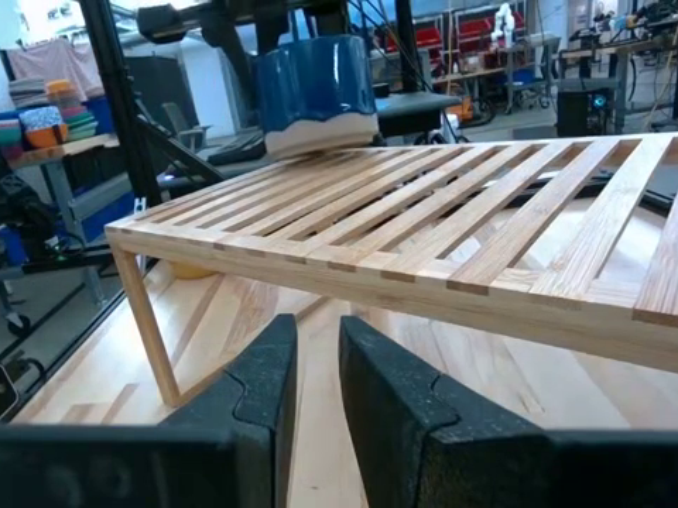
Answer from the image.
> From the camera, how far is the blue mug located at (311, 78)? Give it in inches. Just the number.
14.9
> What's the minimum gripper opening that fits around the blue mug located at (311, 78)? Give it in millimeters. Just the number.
99
